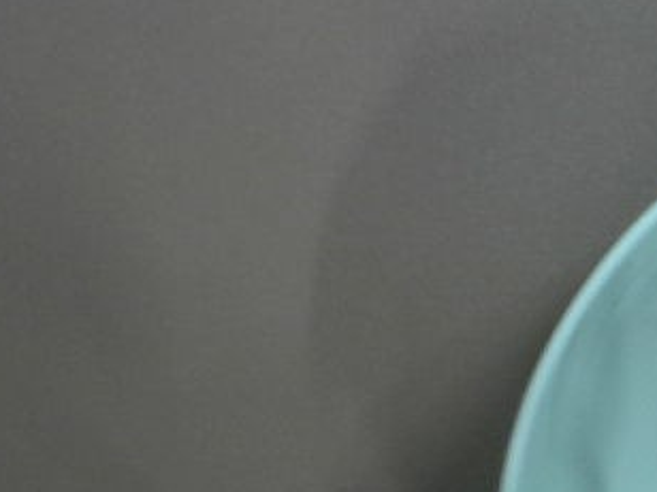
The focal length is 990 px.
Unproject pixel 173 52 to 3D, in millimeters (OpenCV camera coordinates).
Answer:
(-30, -38, 194)

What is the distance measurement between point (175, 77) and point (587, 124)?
8.3 cm

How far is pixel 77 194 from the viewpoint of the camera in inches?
7.71

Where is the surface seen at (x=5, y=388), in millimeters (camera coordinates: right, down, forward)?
(-62, 27, 199)

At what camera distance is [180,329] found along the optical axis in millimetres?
197

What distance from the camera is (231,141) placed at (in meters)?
0.195

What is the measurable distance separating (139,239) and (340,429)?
54 mm

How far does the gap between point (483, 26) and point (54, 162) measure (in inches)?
3.49

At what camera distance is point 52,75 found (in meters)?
0.194

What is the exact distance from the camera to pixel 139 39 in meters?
0.194

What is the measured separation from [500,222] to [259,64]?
0.058m

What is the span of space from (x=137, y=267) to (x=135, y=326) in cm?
1.2

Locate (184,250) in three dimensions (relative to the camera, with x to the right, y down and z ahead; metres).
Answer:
(-0.028, 0.001, 0.196)

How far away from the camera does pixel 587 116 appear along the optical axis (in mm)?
198

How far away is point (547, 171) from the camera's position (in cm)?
19.9

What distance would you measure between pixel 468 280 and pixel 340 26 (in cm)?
5.7

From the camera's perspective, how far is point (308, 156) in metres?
0.196

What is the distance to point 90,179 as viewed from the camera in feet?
0.641
